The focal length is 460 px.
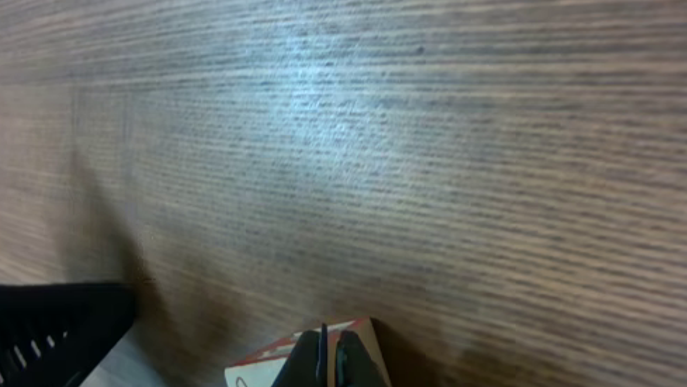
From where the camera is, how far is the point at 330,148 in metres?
0.128

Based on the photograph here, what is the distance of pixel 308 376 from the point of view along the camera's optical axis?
0.073 metres

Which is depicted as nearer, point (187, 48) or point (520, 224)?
point (520, 224)

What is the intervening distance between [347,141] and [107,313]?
11.2cm

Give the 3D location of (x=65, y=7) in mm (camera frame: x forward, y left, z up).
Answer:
(189, 119, 79)

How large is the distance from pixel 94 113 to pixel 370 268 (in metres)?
0.134

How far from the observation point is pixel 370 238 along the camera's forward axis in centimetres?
12.3

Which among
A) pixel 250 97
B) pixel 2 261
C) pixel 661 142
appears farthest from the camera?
pixel 2 261

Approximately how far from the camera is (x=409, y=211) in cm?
11.7

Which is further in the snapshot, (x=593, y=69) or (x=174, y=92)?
(x=174, y=92)

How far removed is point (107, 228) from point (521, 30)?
0.541 feet

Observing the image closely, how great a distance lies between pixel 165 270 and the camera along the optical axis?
0.166 m

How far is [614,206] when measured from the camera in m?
0.095

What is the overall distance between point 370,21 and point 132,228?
0.391 feet

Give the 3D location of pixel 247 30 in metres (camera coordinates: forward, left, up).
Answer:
(0.140, 0.030, 0.051)

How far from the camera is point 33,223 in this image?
211mm

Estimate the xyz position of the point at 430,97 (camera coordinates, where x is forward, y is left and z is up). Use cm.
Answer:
(11.3, -2.2, 2.4)

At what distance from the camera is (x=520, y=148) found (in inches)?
4.07

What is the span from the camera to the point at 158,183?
0.541 ft

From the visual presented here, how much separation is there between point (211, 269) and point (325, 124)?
2.56 inches

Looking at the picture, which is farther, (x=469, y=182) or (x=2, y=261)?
(x=2, y=261)

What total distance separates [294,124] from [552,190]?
0.071 meters

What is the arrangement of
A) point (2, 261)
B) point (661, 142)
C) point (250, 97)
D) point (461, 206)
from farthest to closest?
point (2, 261)
point (250, 97)
point (461, 206)
point (661, 142)
